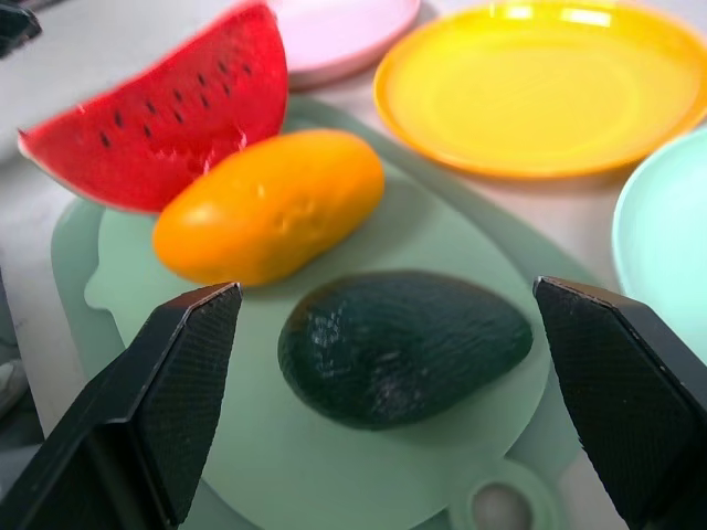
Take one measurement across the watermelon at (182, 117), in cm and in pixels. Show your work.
Actual span ~ 14.1 cm
Endpoints: (65, 186), (284, 59)
Apparent span = sqrt((284 - 65)**2 + (186 - 59)**2) = 253 px
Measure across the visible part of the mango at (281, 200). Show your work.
Actual span ~ 10.5 cm
Endpoints: (174, 271), (367, 145)
Apparent span = sqrt((367 - 174)**2 + (271 - 145)**2) = 230 px
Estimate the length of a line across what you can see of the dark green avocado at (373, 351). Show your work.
Actual span ~ 8.8 cm
Endpoints: (281, 367), (529, 325)
Apparent span = sqrt((529 - 281)**2 + (367 - 325)**2) = 252 px
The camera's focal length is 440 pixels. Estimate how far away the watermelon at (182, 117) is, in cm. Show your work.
Distance from the camera = focal length * actual span / apparent span = 440 * 14.1 / 253 = 24.5 cm
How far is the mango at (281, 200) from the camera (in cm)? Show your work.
Distance from the camera = focal length * actual span / apparent span = 440 * 10.5 / 230 = 20.1 cm
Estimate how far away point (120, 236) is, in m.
0.268
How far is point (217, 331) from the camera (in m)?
0.086
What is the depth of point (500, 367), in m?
0.145
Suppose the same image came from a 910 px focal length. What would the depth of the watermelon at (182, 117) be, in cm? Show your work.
Distance from the camera = focal length * actual span / apparent span = 910 * 14.1 / 253 = 50.7 cm
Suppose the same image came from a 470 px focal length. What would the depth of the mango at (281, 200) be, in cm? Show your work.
Distance from the camera = focal length * actual span / apparent span = 470 * 10.5 / 230 = 21.5 cm
